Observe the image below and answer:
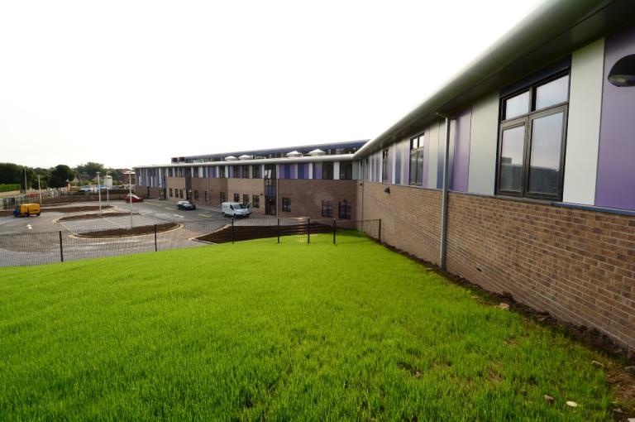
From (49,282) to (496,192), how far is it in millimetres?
11256

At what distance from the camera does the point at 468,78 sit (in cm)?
593

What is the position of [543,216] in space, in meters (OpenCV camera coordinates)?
(3.54, 0.08, 5.04)

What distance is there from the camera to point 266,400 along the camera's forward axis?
10.0ft

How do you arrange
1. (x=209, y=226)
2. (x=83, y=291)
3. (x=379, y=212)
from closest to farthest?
(x=83, y=291) → (x=379, y=212) → (x=209, y=226)

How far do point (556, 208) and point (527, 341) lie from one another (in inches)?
79.8

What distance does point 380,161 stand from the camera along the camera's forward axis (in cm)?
1944

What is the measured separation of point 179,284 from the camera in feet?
24.8

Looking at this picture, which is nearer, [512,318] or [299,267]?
[512,318]

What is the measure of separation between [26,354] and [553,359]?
639cm

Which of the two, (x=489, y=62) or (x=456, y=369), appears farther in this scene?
(x=489, y=62)

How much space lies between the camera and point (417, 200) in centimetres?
1152

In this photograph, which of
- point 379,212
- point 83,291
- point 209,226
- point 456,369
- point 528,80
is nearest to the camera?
point 456,369

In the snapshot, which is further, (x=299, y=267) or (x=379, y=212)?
(x=379, y=212)

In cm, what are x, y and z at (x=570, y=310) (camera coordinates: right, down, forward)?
(353, 139, 451)

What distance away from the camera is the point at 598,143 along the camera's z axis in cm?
411

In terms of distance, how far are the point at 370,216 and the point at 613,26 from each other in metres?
19.8

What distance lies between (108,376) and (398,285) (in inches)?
211

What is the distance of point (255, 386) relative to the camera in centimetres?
329

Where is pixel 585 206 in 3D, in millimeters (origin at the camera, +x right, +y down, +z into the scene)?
(3512, -60, 4219)

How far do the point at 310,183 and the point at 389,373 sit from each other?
33.0m

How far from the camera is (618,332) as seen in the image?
12.4ft

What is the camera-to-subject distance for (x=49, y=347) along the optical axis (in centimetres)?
430
